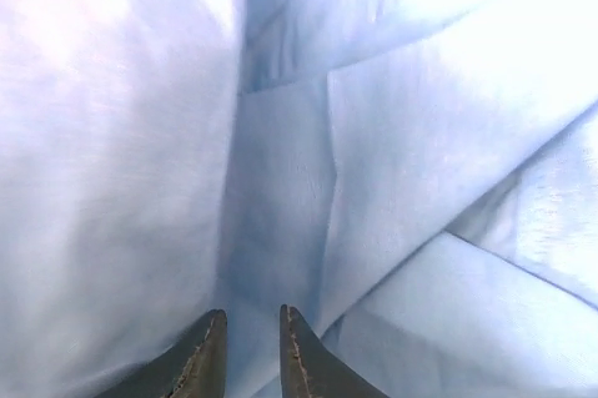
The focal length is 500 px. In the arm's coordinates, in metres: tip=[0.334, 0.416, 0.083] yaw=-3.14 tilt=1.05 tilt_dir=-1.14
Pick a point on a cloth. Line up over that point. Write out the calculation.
Cloth: pixel (410, 150)
Going straight down, the gripper lands at: (311, 312)
Offset right in the image ≈ 0.037 m
Offset up in the image ≈ 0.052 m
Image right, in the arm's axes = (cos(yaw), sin(yaw)) = (cos(-3.14), sin(-3.14)) = (-1.000, -0.002)
Image up, in the arm's axes = (-sin(yaw), cos(yaw)) = (0.002, -1.000)
Move = offset right × image right + offset up × image up = 0.037 × (-1.000, -0.002) + 0.052 × (0.002, -1.000) = (-0.037, -0.052) m
New position = tip + move = (0.334, 0.416) + (-0.037, -0.052) = (0.297, 0.364) m
Distance to move = √((-0.037)² + (-0.052)²) = 0.064 m
Lined up before moving (within 0.02 m)? 0.064 ≥ 0.02, so no
